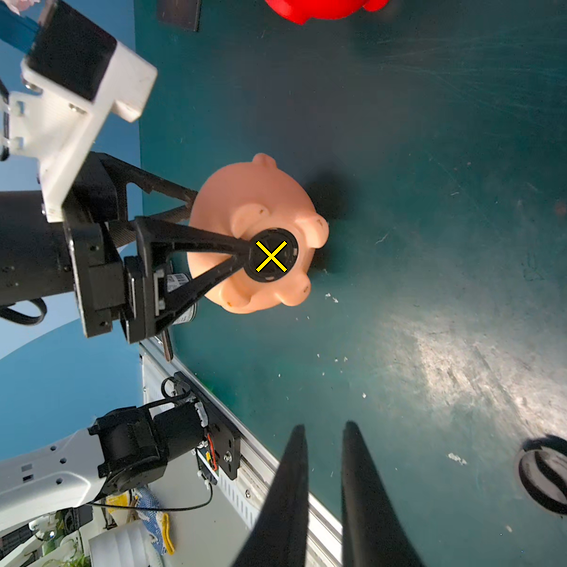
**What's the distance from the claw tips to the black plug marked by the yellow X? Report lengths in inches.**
5.9 inches

